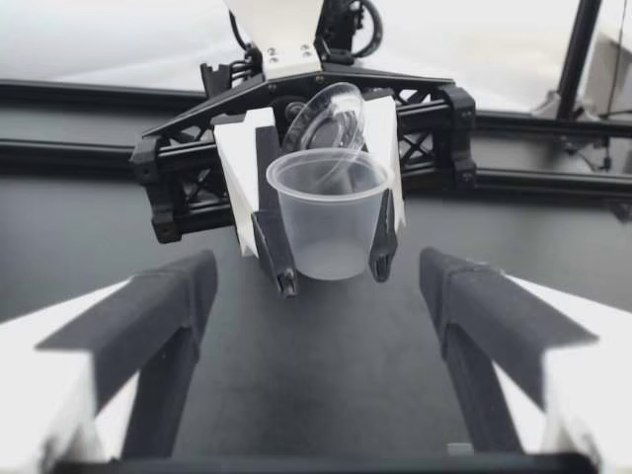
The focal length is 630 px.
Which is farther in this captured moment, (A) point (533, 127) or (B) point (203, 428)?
(A) point (533, 127)

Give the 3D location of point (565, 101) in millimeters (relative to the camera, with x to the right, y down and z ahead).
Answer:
(268, -155, 734)

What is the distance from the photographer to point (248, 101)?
29.1 cm

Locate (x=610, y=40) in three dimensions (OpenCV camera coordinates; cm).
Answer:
(31.9, -22.4, 72.8)

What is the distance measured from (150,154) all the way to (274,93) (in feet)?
0.204

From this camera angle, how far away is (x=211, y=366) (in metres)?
0.385

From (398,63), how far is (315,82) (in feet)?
1.779

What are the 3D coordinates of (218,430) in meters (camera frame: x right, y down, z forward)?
(-0.064, 0.108, 0.347)

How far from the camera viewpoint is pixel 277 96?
29.2 cm

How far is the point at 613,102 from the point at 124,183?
22.53 inches

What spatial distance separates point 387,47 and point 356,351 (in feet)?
1.650

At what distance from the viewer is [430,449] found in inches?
13.49

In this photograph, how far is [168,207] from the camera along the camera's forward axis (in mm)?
291

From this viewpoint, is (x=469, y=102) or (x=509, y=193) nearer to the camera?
(x=469, y=102)

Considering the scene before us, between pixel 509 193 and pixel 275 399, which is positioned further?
pixel 509 193

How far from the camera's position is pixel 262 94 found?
29.0 cm

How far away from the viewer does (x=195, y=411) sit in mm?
358

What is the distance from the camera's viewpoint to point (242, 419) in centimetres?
35.4

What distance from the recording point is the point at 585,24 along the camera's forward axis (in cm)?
68.7

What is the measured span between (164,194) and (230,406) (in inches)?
5.51

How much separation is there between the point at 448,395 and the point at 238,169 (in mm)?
207
